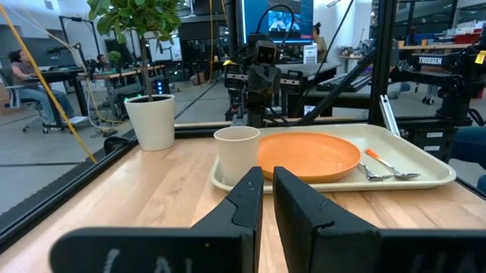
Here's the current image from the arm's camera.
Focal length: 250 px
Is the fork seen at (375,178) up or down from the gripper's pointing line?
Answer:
down
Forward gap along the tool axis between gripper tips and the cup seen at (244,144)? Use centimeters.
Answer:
28.5 centimeters
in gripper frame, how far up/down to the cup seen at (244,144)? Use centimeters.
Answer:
9.4 centimeters down
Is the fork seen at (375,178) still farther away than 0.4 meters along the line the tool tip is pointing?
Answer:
nope
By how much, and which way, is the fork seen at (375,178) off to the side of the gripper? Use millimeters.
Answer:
233 millimeters right
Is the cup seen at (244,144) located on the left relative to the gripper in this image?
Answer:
yep
